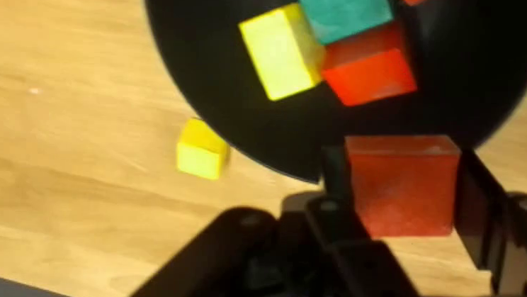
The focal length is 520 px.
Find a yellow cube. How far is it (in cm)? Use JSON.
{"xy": [204, 149], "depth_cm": 32.8}
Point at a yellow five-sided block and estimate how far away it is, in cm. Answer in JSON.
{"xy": [285, 49], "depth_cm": 25.0}
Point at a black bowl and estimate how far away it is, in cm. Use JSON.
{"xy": [477, 29], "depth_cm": 24.8}
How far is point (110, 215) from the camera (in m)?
0.409
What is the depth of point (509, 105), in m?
0.217
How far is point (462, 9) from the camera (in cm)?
25.5
